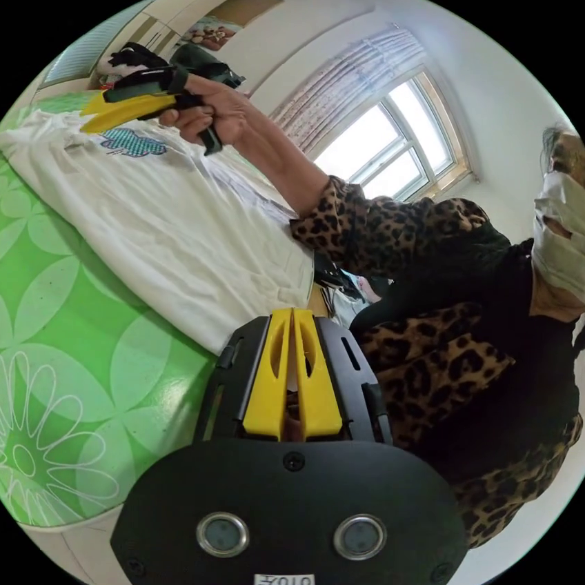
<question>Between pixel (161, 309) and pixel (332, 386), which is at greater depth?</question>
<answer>pixel (161, 309)</answer>
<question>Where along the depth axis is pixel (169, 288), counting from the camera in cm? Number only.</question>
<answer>13.4</answer>
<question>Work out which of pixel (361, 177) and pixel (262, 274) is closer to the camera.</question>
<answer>pixel (262, 274)</answer>
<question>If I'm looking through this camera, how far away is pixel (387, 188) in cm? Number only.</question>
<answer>268.0</answer>
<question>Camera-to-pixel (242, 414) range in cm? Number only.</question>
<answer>5.9</answer>
